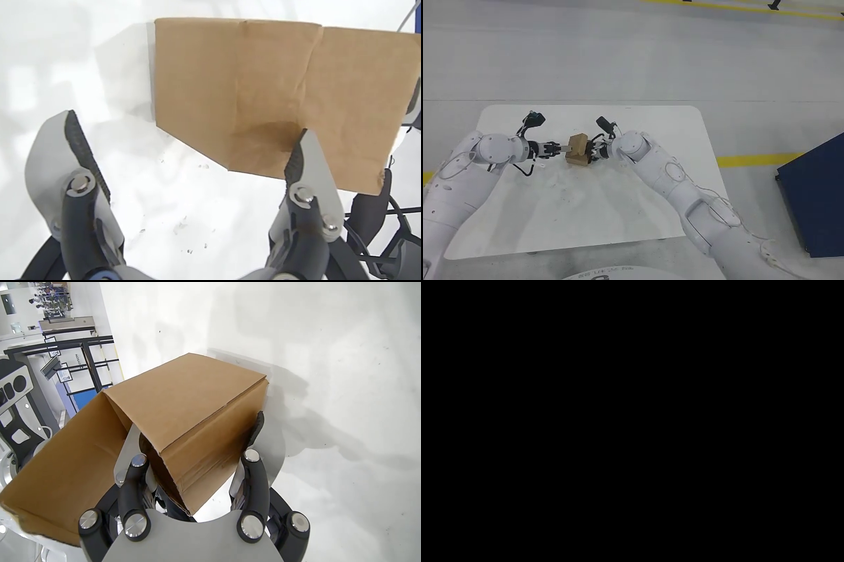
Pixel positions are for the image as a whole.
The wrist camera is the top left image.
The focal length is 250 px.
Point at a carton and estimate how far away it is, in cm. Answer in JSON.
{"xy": [284, 97], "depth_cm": 11.8}
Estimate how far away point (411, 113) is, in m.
0.15
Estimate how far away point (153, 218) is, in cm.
22.1
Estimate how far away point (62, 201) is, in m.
0.08
